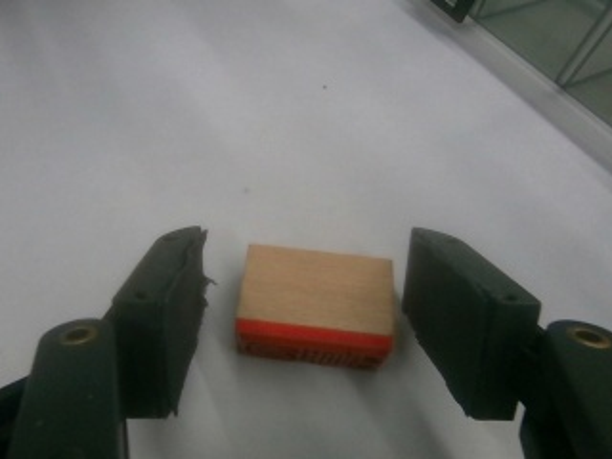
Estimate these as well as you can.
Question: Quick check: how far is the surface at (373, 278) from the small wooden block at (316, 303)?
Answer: 1.4 centimetres.

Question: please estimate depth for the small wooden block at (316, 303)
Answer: 8.5 centimetres.

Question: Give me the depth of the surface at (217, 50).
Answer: 16.3 centimetres.

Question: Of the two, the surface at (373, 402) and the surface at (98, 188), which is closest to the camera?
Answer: The surface at (373, 402).

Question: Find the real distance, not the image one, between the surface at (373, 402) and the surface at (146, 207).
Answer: 8.3 centimetres.

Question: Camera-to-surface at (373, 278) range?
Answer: 8.9 centimetres.

